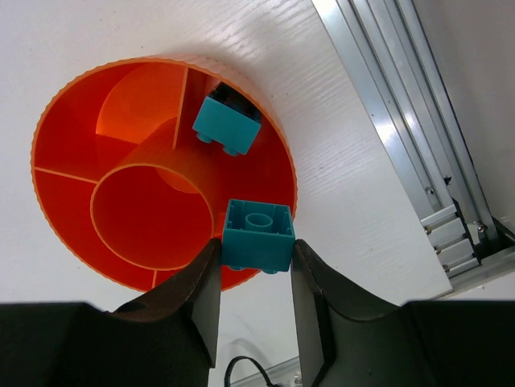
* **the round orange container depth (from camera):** 19.8 centimeters.
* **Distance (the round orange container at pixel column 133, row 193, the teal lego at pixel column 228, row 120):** 8.1 centimeters.
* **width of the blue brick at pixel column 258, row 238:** 3.1 centimeters.
